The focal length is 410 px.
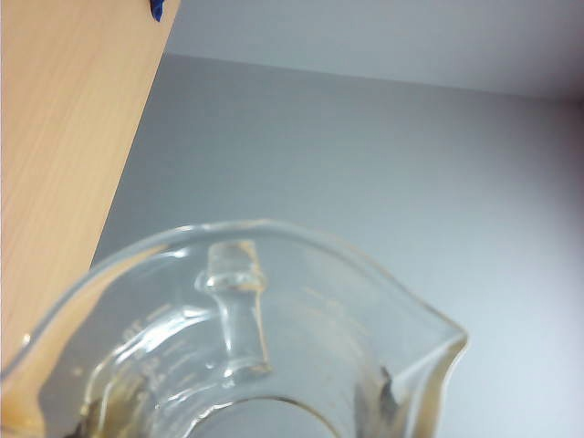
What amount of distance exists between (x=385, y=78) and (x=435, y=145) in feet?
1.63

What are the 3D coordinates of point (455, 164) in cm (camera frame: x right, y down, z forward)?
(71.7, -24.0, 188.4)

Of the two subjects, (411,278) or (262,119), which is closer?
(411,278)

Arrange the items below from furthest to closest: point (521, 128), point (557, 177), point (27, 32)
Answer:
point (521, 128)
point (557, 177)
point (27, 32)

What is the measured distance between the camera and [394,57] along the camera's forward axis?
6.827ft

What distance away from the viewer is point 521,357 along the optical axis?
1.43 metres

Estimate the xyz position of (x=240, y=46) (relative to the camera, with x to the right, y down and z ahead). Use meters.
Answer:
(-0.293, -0.882, 2.152)

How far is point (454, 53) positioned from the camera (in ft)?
6.59

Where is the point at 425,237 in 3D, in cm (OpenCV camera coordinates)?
(51.9, 8.1, 167.9)

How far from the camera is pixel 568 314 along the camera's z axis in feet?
4.97

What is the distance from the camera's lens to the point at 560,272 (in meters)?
1.60

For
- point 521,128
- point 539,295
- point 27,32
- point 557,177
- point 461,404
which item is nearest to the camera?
point 27,32

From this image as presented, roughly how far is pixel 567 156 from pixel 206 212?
65.31 inches

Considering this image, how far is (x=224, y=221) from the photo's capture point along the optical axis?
170.2cm

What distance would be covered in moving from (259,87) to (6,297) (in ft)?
6.19

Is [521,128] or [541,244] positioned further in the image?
[521,128]

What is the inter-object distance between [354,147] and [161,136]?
0.90m

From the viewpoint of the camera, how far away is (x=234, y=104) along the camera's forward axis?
6.778ft

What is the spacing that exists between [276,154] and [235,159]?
18.8 cm

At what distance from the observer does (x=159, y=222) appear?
1.69 meters

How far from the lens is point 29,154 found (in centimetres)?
42.7

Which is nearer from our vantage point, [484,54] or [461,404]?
[461,404]

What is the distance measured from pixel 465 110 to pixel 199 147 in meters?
1.32
